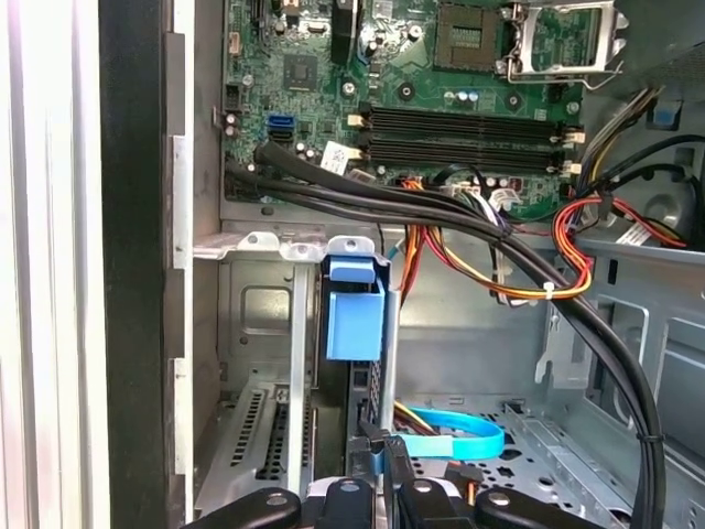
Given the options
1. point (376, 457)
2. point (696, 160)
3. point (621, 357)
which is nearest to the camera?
point (376, 457)

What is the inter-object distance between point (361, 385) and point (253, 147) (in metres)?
0.183

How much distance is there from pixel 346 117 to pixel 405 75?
49 millimetres

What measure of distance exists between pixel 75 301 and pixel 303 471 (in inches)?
8.99

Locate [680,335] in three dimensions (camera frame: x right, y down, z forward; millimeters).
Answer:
(184, 37, 242)

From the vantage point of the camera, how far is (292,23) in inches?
11.00

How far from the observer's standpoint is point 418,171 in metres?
0.297

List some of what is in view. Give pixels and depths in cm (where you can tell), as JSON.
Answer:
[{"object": "metal drive cage", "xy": [266, 332], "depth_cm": 32.1}, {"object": "disk", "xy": [366, 388], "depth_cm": 17.6}, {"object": "light blue flat cable", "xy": [452, 446]}]

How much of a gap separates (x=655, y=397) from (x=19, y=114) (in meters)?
0.425

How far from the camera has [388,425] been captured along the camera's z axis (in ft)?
0.602

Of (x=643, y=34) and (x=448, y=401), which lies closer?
(x=643, y=34)

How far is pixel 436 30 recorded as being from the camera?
288 mm

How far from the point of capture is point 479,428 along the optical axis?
8.27 inches

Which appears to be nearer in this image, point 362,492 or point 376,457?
point 362,492

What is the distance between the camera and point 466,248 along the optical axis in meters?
0.326

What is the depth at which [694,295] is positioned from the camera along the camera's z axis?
207mm

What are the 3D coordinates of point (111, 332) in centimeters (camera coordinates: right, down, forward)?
(-8.0, 2.1, 14.3)

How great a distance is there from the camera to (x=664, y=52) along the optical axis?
0.792 ft
